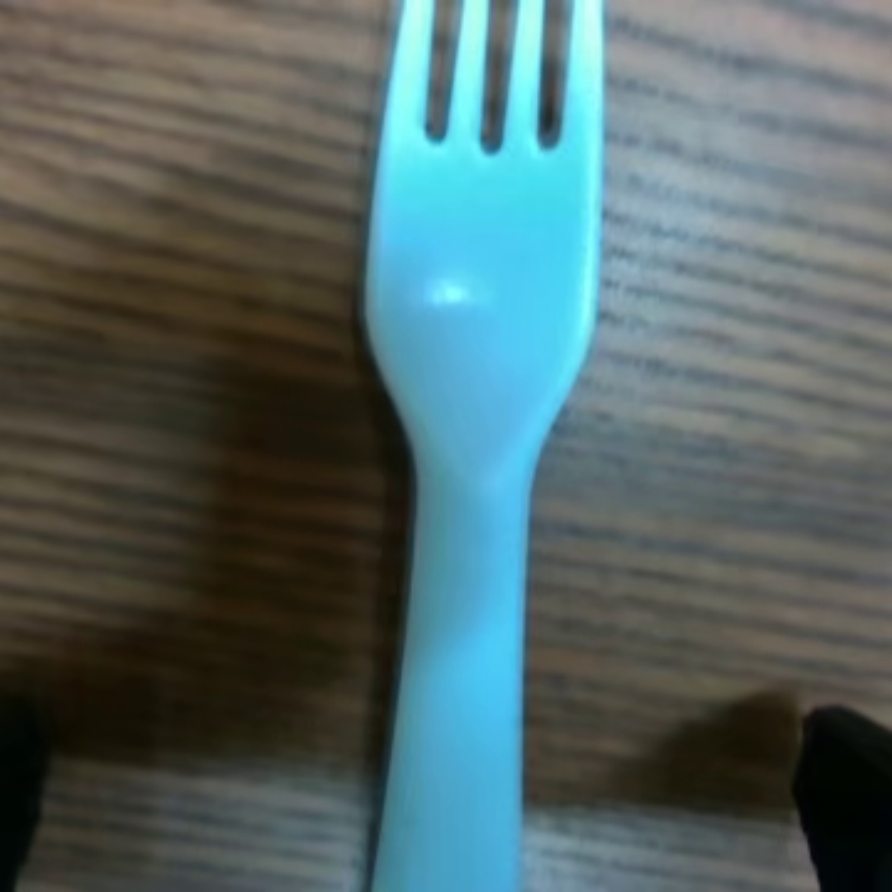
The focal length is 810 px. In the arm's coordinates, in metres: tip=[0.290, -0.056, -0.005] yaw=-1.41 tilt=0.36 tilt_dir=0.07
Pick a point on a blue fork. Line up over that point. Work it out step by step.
Blue fork: pixel (484, 211)
Where the gripper would land: (416, 732)
Gap right in the picture ~ 0.008 m
Gap up in the picture ~ 0.060 m
Picture right, in the arm's axes = (cos(yaw), sin(yaw)) = (cos(-1.41), sin(-1.41)) = (0.160, -0.987)
Picture up, in the arm's axes = (-sin(yaw), cos(yaw)) = (0.987, 0.160)
Move = gap right * picture right + gap up * picture up = 0.008 * (0.160, -0.987) + 0.060 * (0.987, 0.160) = (0.060, 0.002) m
Target = tip + move = (0.290, -0.056) + (0.060, 0.002) = (0.350, -0.054) m
Distance to move = sqrt(0.060**2 + 0.002**2) = 0.060 m
Lined up before moving (within 0.02 m)? 0.060 >= 0.02, so no
